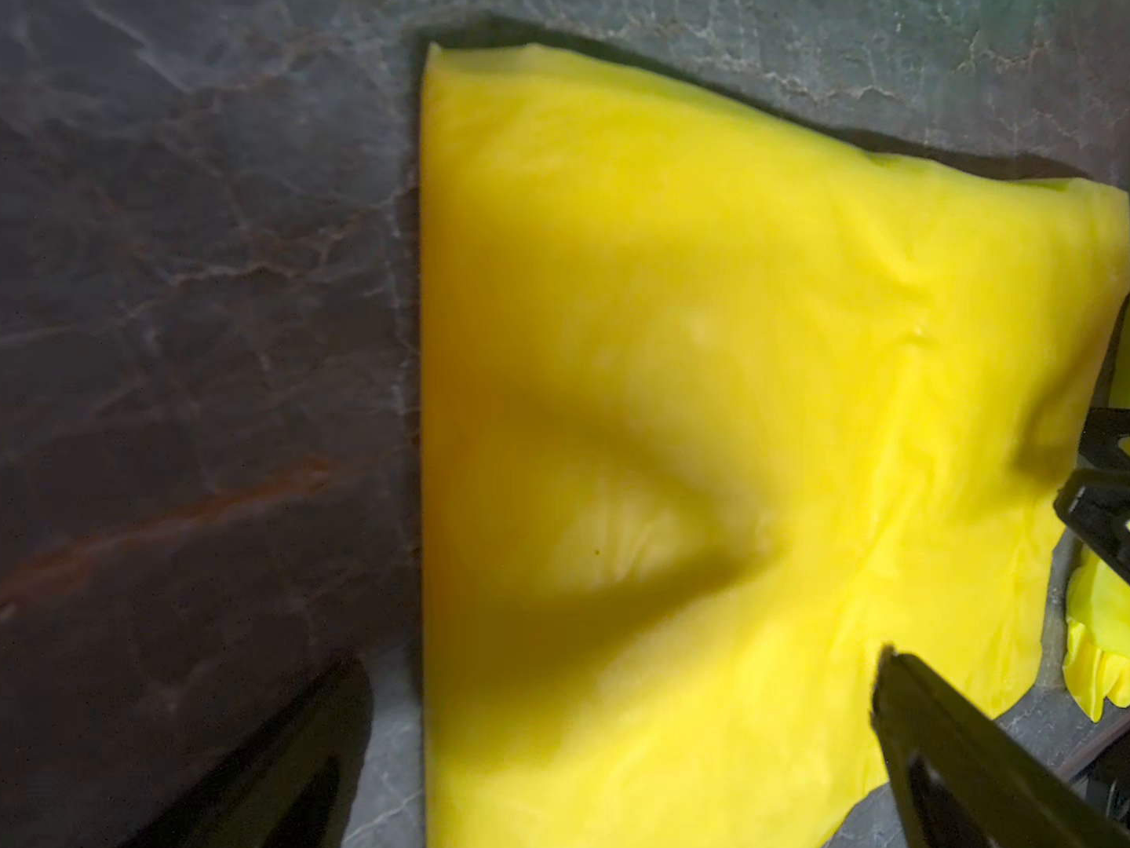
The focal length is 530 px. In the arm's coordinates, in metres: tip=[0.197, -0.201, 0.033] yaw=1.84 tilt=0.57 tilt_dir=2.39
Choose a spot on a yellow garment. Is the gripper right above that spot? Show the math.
Yellow garment: pixel (763, 343)
Spot straight below the gripper: (596, 645)
Offset right in the image ≈ 0.039 m
Offset up in the image ≈ 0.055 m
Image right, in the arm's axes = (cos(yaw), sin(yaw)) = (cos(1.84), sin(1.84)) = (-0.266, 0.964)
Image up, in the arm's axes = (-sin(yaw), cos(yaw)) = (-0.964, -0.266)
Move = offset right · image right + offset up · image up = 0.039 · (-0.266, 0.964) + 0.055 · (-0.964, -0.266) = (-0.063, 0.023) m
Goal = tip + move = (0.197, -0.201) + (-0.063, 0.023) = (0.134, -0.178) m
Length of the move = √((-0.063)² + 0.023²) = 0.067 m
Lined up (within 0.02 m)? 0.067 ≥ 0.02, so no
